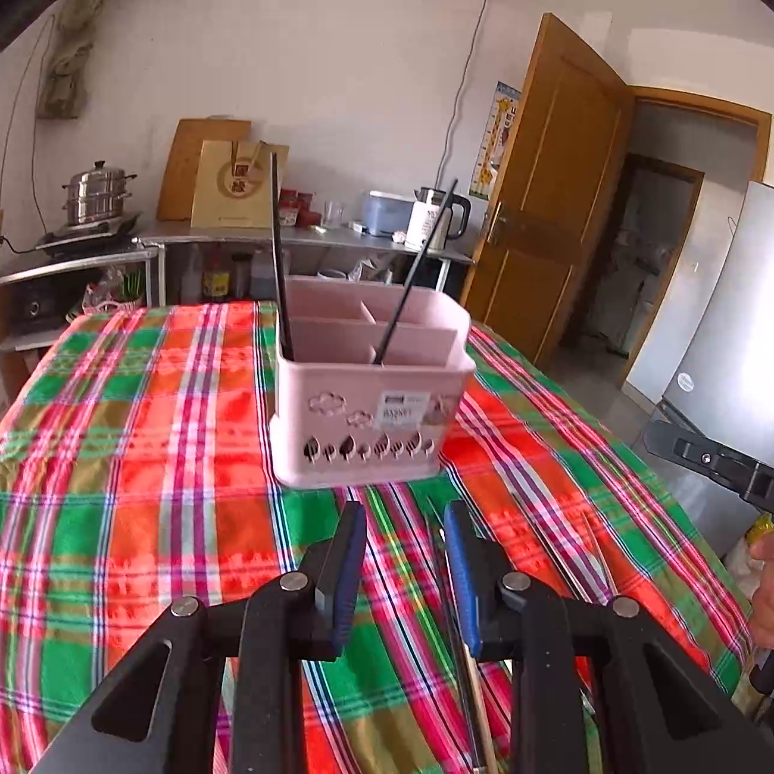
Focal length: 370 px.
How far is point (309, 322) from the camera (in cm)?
25.1
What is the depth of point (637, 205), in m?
2.611
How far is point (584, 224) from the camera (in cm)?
148.6
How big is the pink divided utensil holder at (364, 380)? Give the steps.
True size ~ 17.3 cm
Opposite edges: (362, 485), (383, 285)
Size in pixels = sqrt((383 - 362)**2 + (485 - 285)**2) = 201 px
